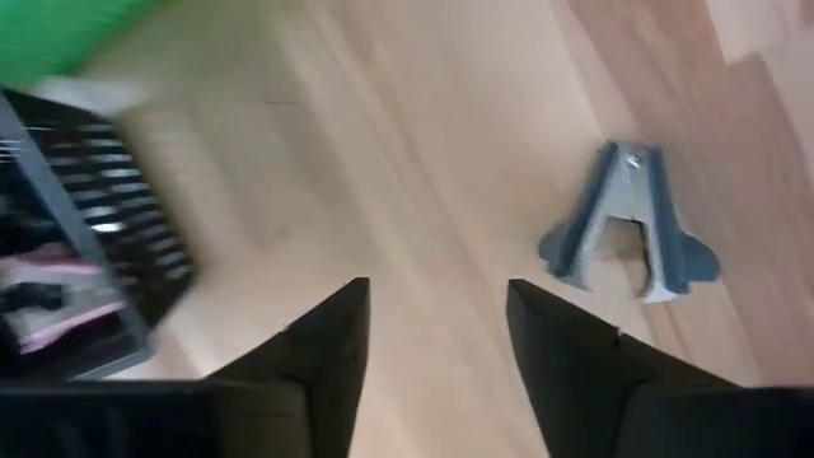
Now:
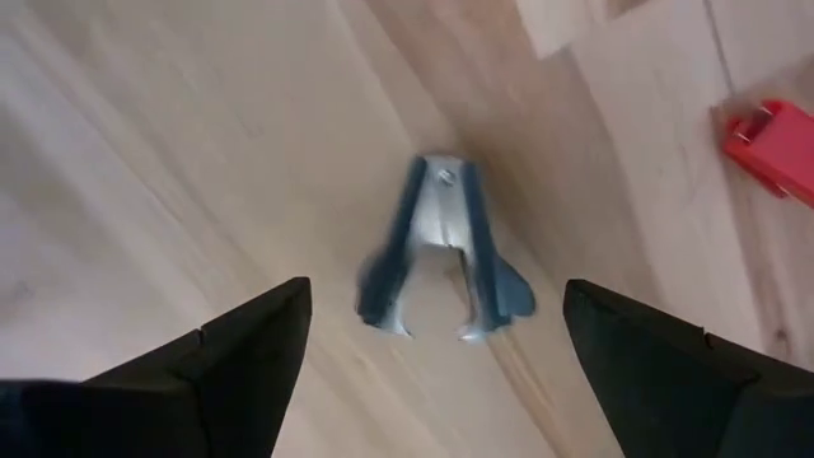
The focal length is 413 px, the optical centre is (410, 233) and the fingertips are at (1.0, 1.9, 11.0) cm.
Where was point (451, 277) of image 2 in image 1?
[630, 244]
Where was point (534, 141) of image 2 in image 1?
[716, 139]
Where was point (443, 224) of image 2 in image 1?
[628, 201]
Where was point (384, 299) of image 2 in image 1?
[570, 261]
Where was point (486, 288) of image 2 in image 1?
[666, 257]
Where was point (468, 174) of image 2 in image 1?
[654, 159]
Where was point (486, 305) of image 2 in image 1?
[666, 272]
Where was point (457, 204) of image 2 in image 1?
[642, 184]
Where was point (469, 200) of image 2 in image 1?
[654, 182]
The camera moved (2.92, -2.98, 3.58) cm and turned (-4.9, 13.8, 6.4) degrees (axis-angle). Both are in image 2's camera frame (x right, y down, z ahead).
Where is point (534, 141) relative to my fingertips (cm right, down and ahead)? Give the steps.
Match in image 1: (716, 139)
Lens distortion: small
Corrected for the turn = (716, 139) rotated by (4.9, -13.8, -6.4) degrees = (576, 91)
Parallax in y = 91 - 141 = -50 px
Pixels from centre = 91 - 233 = -142 px
Depth = (focal length * move down - pixels from centre * move ahead) / parallax = (413 * (-2.98) - (-142) * 3.58) / (-50) = (-1230.74 - (-508.36)) / (-50) = -722.38 / (-50) = 14.4 cm
Right of the camera = (x - centre x) * depth / focal length = (534 - 410) * 14.4 / 413 = 4.3 cm
Down from the camera = (y - centre y) * depth / focal length = (141 - 233) * 14.4 / 413 = -3.2 cm
Offset = (right, down, depth) - fingertips = (4.3, -3.2, 14.4) - (1.0, 1.9, 11.0) = (3.3, -5.1, 3.4) cm
Would closing now pinch that exact spot? no
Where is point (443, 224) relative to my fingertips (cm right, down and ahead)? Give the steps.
Match in image 1: (628, 201)
Lens distortion: small
Corrected for the turn = (628, 201) rotated by (4.9, -13.8, -6.4) degrees = (509, 152)
Parallax in y = 152 - 224 = -72 px
Pixels from centre = 152 - 233 = -81 px
Depth = (focal length * move down - pixels from centre * move ahead) / parallax = (413 * (-2.98) - (-81) * 3.58) / (-72) = (-1230.74 - (-289.98)) / (-72) = -940.76 / (-72) = 13.1 cm
Right of the camera = (x - centre x) * depth / focal length = (443 - 410) * 13.1 / 413 = 1.0 cm
Down from the camera = (y - centre y) * depth / focal length = (224 - 233) * 13.1 / 413 = -0.3 cm
Offset = (right, down, depth) - fingertips = (1.0, -0.3, 13.1) - (1.0, 1.9, 11.0) = (0.0, -2.2, 2.1) cm
Would closing now pinch that exact spot? no
